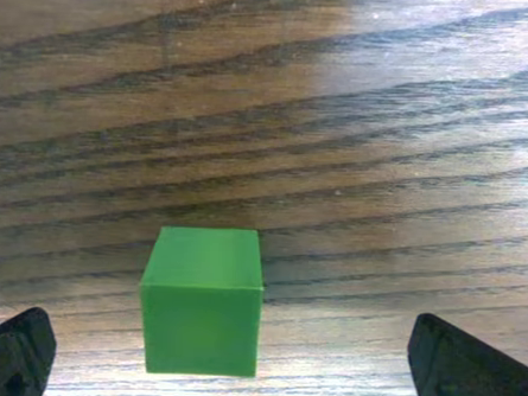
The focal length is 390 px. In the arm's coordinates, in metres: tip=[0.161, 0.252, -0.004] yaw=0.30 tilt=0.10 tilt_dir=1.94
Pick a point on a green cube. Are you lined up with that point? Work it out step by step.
Green cube: at (201, 280)
Going straight down, the gripper lands at: (230, 333)
Error right in the image ~ -0.007 m
Error up in the image ~ 0.021 m
Image right, in the arm's axes = (cos(yaw), sin(yaw)) = (cos(0.30), sin(0.30)) = (0.955, 0.296)
Image up, in the arm's axes = (-sin(yaw), cos(yaw)) = (-0.296, 0.955)
Move = error right * image right + error up * image up = -0.007 * (0.955, 0.296) + 0.021 * (-0.296, 0.955) = (-0.013, 0.018) m
Goal = tip + move = (0.161, 0.252) + (-0.013, 0.018) = (0.148, 0.270) m
Distance to move = sqrt((-0.013)**2 + 0.018**2) = 0.022 m
Lined up (within 0.02 m)? 0.022 >= 0.02, so no
